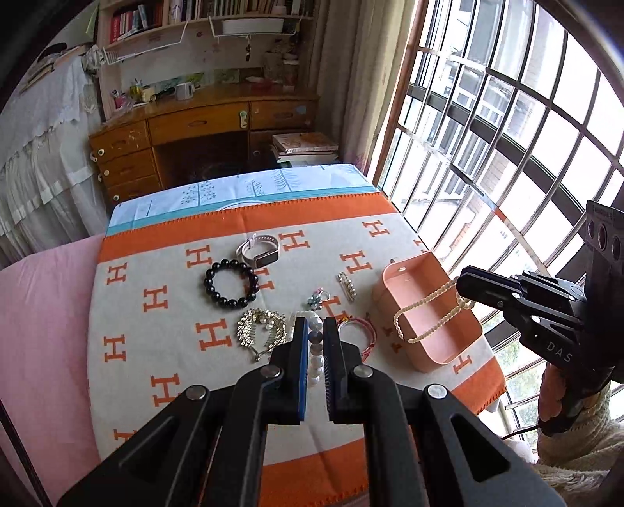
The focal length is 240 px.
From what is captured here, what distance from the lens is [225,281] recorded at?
0.36 meters

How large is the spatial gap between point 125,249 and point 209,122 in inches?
32.68

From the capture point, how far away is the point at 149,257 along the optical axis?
37.0 centimetres

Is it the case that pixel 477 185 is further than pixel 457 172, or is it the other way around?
pixel 457 172

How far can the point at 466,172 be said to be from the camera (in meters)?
0.64

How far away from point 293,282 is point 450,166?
70.8 centimetres

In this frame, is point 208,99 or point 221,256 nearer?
point 221,256

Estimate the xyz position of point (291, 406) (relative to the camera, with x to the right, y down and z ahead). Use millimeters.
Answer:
(-6, 46, 68)

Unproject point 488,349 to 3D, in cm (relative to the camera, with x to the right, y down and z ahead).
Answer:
(32.7, 15.5, 33.0)

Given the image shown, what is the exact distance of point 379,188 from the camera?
1.13m

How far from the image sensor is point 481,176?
1.919 feet

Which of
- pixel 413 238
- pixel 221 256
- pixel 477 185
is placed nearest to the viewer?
pixel 221 256

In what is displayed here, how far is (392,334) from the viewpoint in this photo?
1.110 feet

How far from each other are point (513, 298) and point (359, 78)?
86.7 centimetres

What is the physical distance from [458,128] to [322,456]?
0.95 m

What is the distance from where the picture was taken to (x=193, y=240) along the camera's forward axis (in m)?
0.41

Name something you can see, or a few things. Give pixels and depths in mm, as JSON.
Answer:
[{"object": "beige curtain", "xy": [343, 78], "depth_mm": 796}]

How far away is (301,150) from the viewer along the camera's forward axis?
891mm
